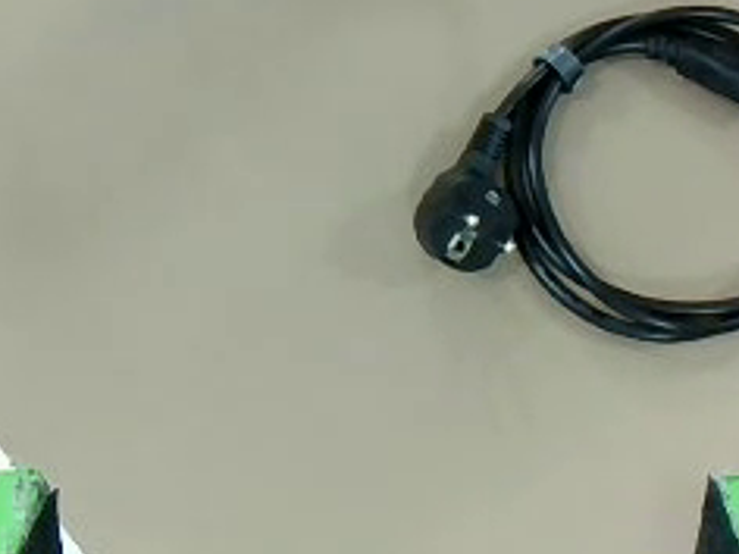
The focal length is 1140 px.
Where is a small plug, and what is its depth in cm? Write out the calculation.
Pixel: (468, 220)
Opposite edges: (424, 194), (508, 194)
Size in pixels = 508 - 424 = 84 px
Actual size: about 3.3 cm
Distance = focal length * actual size / size in pixels = 1140 * 3.3 / 84 = 44.8 cm
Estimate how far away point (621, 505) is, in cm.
43.9
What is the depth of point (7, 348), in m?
0.46
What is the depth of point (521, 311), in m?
0.46
